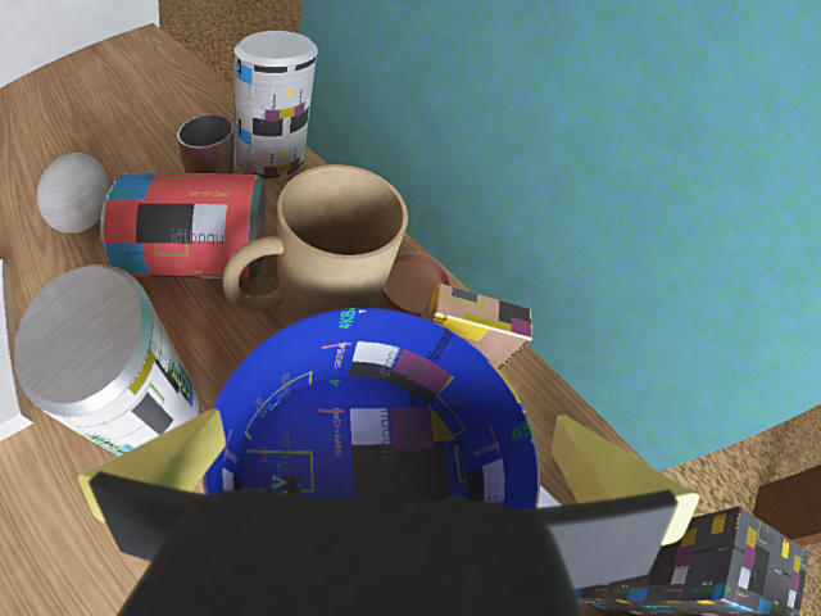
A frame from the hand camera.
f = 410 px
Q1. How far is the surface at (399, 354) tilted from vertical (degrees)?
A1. 4

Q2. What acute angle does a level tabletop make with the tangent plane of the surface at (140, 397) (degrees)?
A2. 90

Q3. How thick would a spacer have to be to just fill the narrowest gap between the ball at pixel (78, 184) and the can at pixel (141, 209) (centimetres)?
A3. 2.9

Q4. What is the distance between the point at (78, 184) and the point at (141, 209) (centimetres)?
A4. 8.6

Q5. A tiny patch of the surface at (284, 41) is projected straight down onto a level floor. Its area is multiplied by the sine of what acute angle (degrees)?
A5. 90

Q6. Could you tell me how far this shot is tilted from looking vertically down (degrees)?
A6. 35

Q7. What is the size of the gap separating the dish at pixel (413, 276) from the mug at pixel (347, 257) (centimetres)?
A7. 0.4

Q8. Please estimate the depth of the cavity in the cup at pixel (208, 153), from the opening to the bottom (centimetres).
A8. 6.1

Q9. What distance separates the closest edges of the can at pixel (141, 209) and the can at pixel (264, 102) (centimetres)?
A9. 5.1

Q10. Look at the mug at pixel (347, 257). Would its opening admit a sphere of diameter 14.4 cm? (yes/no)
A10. no

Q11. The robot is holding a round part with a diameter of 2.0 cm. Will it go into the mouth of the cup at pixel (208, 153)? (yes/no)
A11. yes

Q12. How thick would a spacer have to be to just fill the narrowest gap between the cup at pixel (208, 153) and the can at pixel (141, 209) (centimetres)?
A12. 1.7

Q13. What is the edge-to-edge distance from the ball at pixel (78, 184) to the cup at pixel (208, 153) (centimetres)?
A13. 6.7

